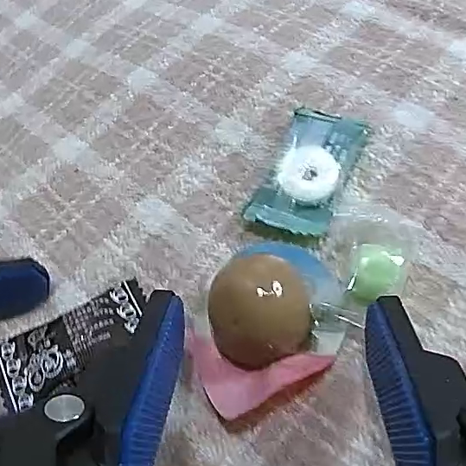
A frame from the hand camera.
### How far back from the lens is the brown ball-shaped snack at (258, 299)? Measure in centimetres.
That's 12.7 centimetres.

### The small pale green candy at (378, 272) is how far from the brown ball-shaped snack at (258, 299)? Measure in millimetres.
Roughly 35 millimetres in a straight line.

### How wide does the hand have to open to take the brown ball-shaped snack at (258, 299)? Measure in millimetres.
Approximately 25 millimetres.

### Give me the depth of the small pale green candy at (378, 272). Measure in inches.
The small pale green candy at (378, 272) sits about 5.5 inches away.

